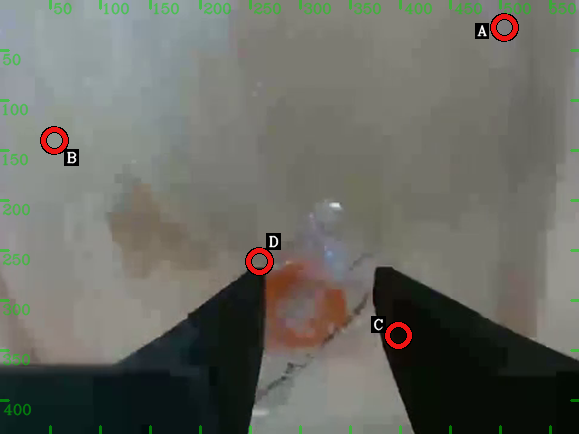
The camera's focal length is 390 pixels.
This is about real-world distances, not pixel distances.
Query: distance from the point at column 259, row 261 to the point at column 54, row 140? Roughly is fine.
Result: My estimate is 63 millimeters.
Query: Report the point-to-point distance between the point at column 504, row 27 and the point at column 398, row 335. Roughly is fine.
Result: The distance is about 86 millimeters.
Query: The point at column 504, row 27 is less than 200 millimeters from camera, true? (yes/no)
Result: Yes.
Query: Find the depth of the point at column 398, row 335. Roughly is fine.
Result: Roughly 89 millimeters from the viewpoint.
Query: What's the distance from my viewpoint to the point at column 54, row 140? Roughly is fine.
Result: I'd estimate 97 millimeters.
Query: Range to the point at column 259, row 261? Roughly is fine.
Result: 117 millimeters, roughly.
